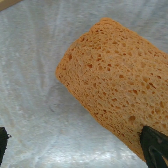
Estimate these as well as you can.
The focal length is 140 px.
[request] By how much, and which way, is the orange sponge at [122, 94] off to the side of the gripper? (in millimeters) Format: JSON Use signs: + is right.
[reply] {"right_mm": 31}
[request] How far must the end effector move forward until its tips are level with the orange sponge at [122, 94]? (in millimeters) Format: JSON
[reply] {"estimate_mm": 7}
